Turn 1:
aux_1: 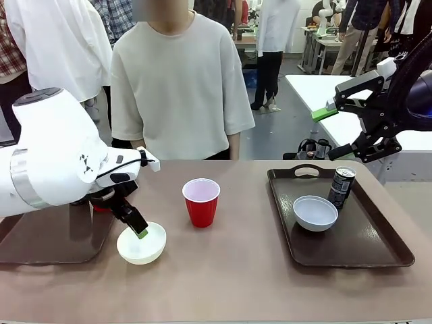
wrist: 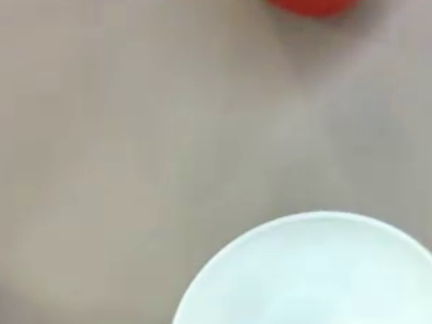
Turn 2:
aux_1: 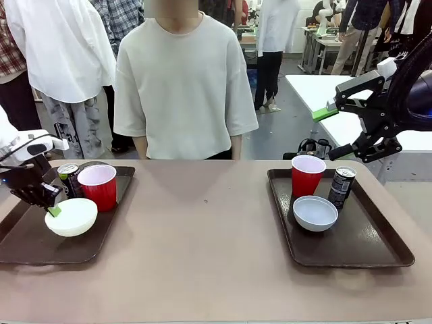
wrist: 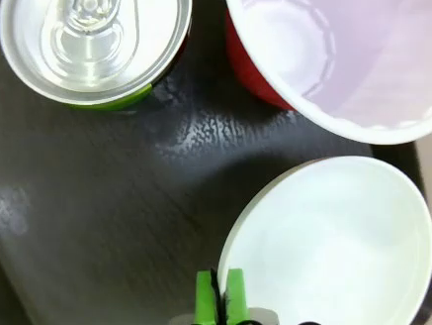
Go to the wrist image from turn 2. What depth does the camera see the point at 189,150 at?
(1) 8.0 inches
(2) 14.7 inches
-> (1) 8.0 inches
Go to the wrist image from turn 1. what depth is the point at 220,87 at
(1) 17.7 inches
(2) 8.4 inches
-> (2) 8.4 inches
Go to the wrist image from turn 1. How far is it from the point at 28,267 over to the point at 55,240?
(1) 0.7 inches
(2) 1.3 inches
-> (1) 0.7 inches
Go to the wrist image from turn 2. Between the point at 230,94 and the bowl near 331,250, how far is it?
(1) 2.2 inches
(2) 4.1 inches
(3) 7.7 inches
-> (2) 4.1 inches
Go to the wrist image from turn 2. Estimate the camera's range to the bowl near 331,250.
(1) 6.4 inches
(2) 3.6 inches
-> (1) 6.4 inches
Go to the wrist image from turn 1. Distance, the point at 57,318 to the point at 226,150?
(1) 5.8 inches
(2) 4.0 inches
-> (2) 4.0 inches
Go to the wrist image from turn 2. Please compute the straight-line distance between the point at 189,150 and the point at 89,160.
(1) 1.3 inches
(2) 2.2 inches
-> (2) 2.2 inches
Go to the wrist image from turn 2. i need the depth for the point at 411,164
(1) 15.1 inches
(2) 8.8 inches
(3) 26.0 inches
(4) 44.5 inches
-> (2) 8.8 inches
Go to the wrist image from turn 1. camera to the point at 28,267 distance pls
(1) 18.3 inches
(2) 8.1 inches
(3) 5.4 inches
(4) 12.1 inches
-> (2) 8.1 inches
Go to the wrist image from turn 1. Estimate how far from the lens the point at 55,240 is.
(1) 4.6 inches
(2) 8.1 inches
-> (2) 8.1 inches
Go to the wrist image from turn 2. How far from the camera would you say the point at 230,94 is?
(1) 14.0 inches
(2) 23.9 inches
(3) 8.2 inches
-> (3) 8.2 inches
